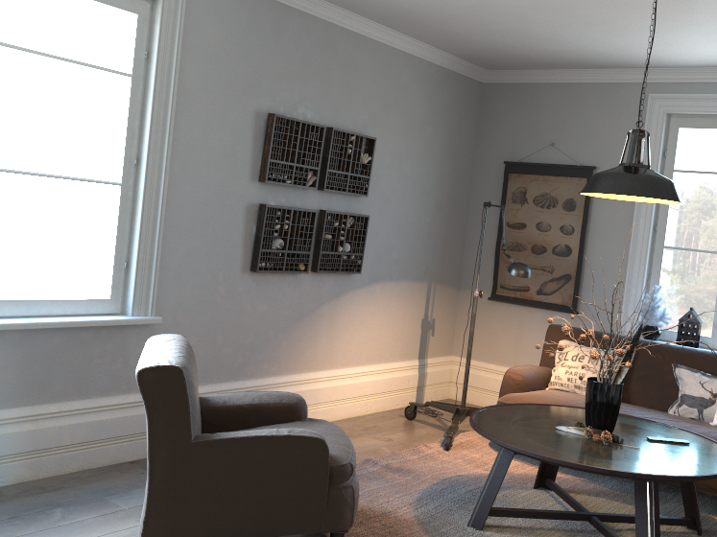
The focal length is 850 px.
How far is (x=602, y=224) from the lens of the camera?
635cm

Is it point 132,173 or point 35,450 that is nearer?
point 35,450

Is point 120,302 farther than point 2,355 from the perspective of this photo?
Yes

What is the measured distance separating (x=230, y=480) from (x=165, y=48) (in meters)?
2.34

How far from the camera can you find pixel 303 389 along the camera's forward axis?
566cm

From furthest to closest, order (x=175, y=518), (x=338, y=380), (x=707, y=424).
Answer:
1. (x=338, y=380)
2. (x=707, y=424)
3. (x=175, y=518)

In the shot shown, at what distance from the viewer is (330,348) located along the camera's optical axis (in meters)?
5.88

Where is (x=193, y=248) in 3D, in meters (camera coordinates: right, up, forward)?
(-0.92, 0.11, 4.82)

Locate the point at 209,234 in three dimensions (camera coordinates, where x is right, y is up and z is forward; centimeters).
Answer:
(-85, 19, 490)

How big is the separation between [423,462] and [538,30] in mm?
2796

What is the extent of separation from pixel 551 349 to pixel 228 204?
97.7 inches

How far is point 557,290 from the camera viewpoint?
21.4ft

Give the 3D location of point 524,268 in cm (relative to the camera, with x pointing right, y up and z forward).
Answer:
(101, 0, 511)

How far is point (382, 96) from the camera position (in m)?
5.98

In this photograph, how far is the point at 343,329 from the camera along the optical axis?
5.96 m

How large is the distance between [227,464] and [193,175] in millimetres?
1958

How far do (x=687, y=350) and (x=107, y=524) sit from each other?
11.9 feet

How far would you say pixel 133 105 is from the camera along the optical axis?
14.6 feet

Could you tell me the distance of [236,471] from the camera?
3330mm

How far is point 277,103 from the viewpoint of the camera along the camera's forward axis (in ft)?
17.0

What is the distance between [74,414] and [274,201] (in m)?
1.73

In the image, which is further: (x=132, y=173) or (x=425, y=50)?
(x=425, y=50)

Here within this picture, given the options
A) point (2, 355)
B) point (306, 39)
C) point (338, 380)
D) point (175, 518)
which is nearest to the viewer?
point (175, 518)
